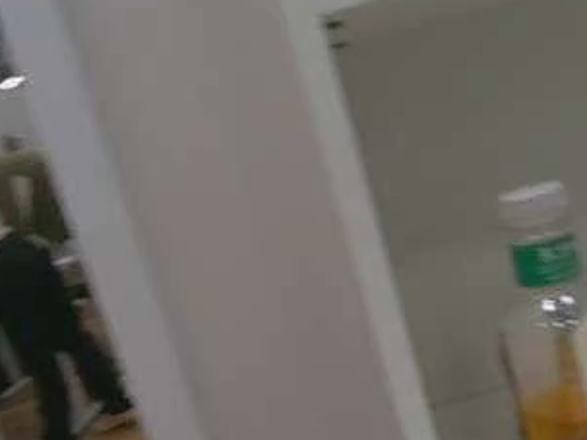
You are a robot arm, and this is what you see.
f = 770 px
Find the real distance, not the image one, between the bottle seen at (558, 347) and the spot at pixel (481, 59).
~29.4cm

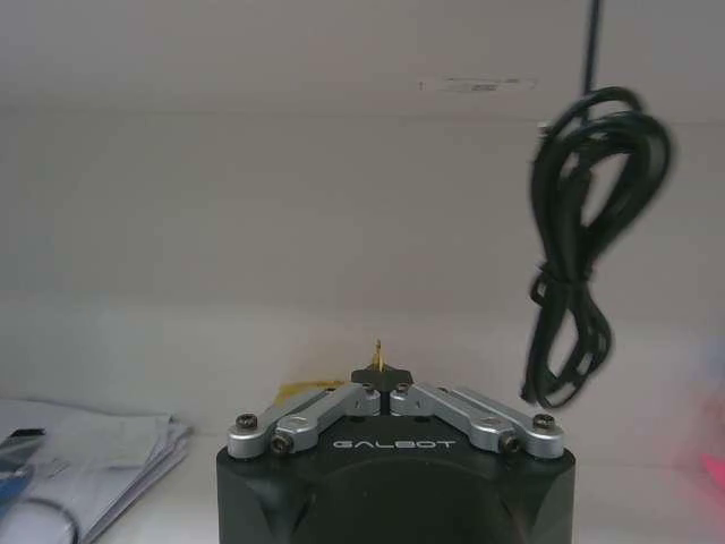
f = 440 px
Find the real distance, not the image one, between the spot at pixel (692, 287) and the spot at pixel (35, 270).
~64.2cm

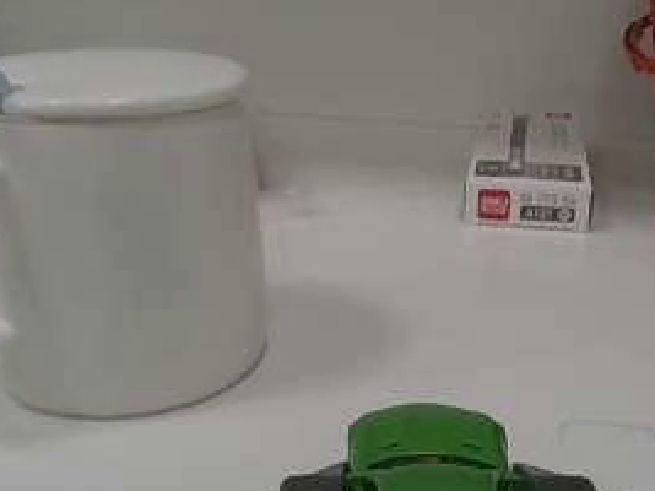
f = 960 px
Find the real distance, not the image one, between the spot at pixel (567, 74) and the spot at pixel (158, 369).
~38.8cm

